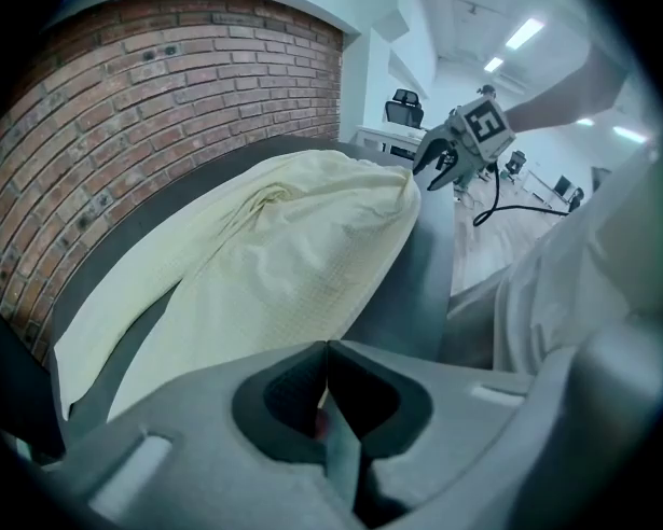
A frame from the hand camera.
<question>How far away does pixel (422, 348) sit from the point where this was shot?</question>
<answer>The camera is 0.156 metres from pixel (422, 348).</answer>
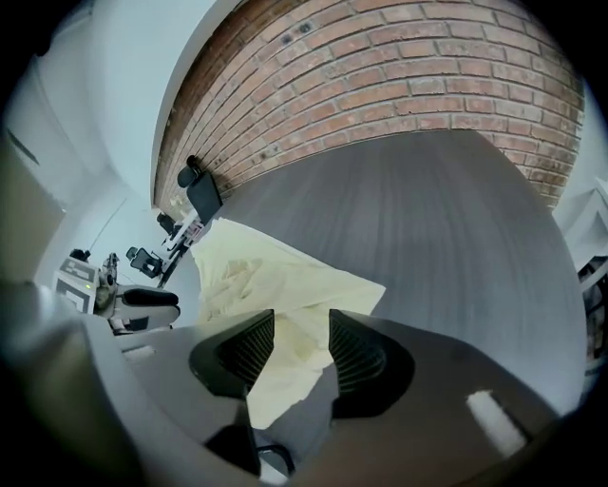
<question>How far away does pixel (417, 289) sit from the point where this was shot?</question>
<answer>The camera is 0.133 metres from pixel (417, 289).</answer>
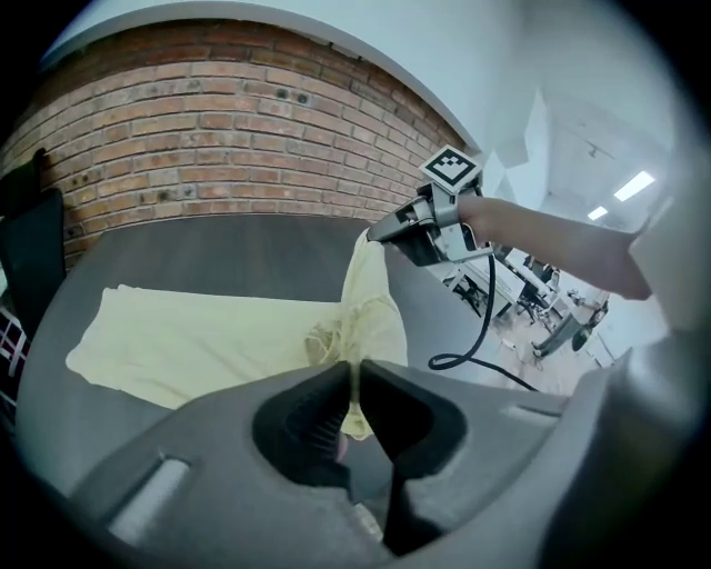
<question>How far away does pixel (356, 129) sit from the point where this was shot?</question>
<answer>The camera is 0.544 metres from pixel (356, 129).</answer>
